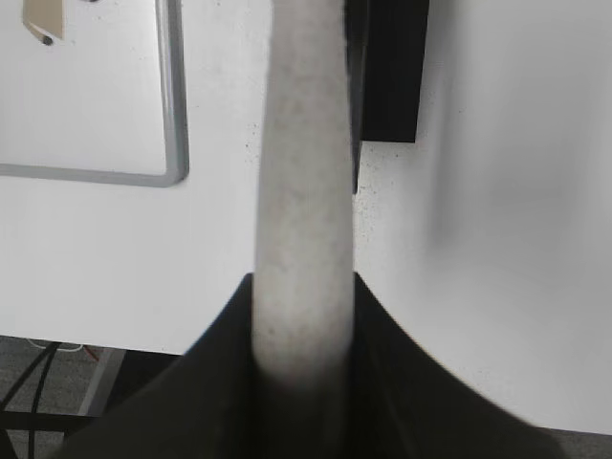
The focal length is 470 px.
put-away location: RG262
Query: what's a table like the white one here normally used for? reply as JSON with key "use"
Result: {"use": "holding things up on a flat surface to work on"}
Query: camera to the point @ (301,191) distance pls
In cm, please. Digits only.
Result: 8.7
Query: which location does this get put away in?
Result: It goes in location RG262.
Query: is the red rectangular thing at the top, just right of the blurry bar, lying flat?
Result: The rectangular thing there is black, not red.
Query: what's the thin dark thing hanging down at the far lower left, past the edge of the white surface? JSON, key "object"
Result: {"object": "cable"}
